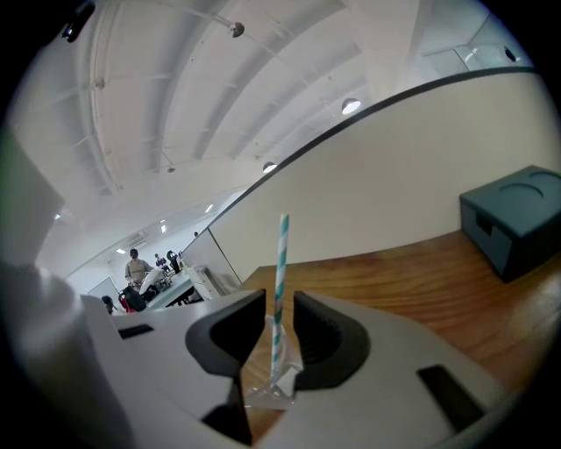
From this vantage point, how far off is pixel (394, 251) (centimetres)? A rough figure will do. 22 centimetres.
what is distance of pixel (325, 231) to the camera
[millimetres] 305 millimetres.
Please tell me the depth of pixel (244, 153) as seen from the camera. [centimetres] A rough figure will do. 457 centimetres.
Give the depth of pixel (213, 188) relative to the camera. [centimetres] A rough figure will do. 398 centimetres.
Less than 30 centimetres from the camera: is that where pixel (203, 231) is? No.
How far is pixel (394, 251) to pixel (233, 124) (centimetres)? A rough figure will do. 434 centimetres.
